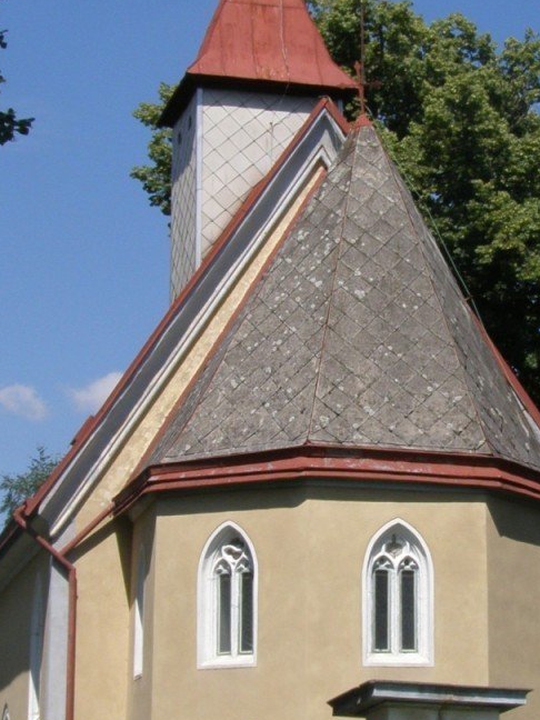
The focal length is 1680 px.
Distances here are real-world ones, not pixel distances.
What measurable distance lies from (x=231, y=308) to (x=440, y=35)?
1618 cm

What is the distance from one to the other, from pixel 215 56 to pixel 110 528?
9.62 metres

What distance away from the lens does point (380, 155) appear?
850 inches

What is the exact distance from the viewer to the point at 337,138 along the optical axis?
76.4ft

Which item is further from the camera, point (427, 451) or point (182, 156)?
point (182, 156)

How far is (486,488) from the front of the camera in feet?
59.3

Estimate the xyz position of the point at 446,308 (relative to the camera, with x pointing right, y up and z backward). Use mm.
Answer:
(2091, 614, -19800)

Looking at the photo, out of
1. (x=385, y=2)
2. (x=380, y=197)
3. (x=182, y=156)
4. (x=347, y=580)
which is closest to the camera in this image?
(x=347, y=580)

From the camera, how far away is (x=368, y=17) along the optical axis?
3588cm

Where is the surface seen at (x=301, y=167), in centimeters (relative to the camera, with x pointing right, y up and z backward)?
(43, 264, -2283)

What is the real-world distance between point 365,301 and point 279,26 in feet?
32.1

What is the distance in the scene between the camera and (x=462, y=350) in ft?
63.9

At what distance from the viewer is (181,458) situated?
18.8 m

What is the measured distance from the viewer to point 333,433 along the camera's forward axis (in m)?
18.1

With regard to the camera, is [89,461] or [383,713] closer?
[383,713]

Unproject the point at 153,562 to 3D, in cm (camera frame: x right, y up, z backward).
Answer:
(-130, -227, -1900)

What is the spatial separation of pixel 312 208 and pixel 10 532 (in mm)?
6766

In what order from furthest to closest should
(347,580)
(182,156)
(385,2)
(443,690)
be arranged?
(385,2), (182,156), (347,580), (443,690)

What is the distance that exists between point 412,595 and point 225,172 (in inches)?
411

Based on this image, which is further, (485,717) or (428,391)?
(428,391)

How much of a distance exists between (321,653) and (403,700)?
5.44 metres

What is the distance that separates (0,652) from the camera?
29.4 meters

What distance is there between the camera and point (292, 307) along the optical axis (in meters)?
19.9
